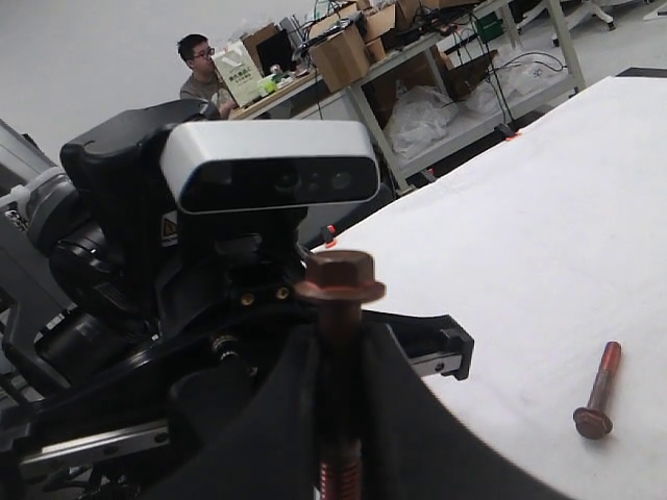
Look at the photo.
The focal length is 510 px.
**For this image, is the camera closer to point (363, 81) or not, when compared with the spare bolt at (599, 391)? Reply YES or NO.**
NO

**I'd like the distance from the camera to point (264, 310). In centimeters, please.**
16.7

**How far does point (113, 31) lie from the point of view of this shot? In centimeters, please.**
348.7

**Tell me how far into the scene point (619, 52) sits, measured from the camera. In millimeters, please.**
2705

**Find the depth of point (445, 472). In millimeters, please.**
66

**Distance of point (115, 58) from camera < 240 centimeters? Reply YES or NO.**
NO

